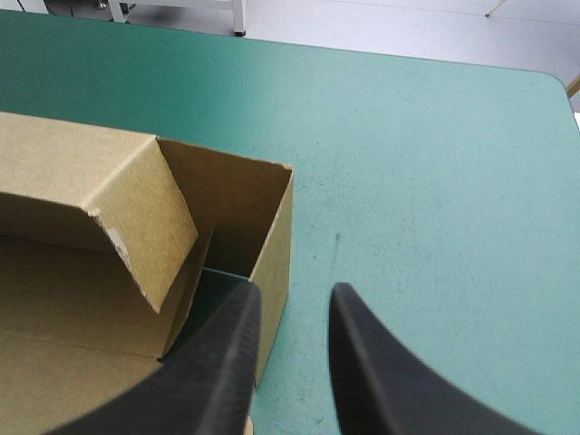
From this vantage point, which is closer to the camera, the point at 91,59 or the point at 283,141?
the point at 283,141

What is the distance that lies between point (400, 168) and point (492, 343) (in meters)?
0.228

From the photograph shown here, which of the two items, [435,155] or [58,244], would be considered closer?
[58,244]

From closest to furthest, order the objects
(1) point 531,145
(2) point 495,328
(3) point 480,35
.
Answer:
(2) point 495,328 < (1) point 531,145 < (3) point 480,35

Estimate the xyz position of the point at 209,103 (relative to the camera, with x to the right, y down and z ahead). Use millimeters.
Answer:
(-111, -130, 628)

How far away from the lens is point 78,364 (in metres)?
0.401

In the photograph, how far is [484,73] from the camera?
2.274ft

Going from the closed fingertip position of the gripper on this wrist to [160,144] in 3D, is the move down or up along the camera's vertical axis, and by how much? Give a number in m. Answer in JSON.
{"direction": "up", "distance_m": 0.067}

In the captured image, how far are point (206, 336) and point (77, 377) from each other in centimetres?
37.3

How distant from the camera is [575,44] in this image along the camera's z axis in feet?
7.422

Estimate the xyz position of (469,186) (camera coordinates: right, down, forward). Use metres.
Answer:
(0.222, -0.013, 0.552)

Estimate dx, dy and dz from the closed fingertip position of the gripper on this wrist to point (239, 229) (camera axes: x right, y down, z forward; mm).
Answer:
(-43, -4, 257)

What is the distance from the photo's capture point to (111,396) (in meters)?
0.387

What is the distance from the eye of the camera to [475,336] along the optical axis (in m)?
0.437

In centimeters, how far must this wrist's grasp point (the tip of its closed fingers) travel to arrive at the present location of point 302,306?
33.4

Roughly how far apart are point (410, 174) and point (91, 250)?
0.377 meters

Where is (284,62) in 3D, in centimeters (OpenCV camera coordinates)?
(-0.8, -20.8, 69.4)

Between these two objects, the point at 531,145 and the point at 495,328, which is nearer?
the point at 495,328

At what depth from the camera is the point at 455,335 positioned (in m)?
0.437

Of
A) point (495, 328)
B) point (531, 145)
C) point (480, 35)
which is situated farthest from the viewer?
point (480, 35)

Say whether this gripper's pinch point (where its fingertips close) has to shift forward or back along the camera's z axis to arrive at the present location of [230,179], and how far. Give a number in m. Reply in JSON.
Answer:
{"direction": "forward", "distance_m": 0.200}

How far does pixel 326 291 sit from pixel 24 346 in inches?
11.25

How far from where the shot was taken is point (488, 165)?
576mm

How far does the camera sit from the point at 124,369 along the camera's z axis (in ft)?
1.311

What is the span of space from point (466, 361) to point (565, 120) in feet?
1.319

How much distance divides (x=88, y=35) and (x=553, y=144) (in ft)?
2.311

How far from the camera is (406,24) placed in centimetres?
232.3
